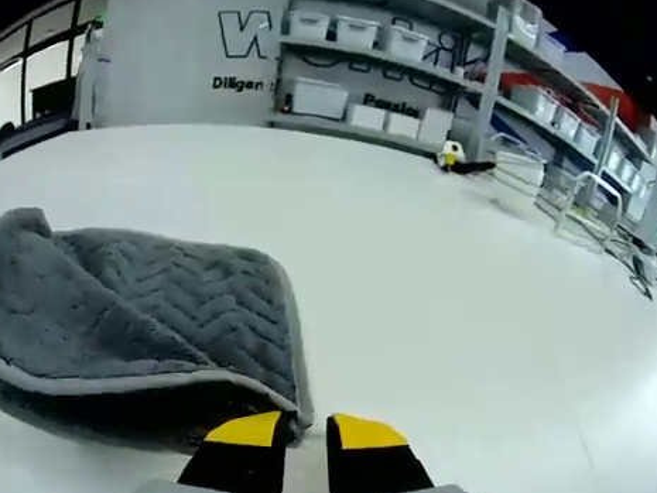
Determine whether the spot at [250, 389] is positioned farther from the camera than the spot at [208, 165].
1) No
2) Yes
1) No
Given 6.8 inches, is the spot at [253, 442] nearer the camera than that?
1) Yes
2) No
1) Yes
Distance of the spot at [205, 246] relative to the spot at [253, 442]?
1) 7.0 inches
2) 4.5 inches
1) 7.0 inches
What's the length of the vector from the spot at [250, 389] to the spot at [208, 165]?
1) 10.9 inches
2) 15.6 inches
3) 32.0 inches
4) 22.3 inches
2) 15.6 inches
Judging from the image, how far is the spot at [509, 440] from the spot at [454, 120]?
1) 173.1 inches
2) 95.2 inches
2) 95.2 inches
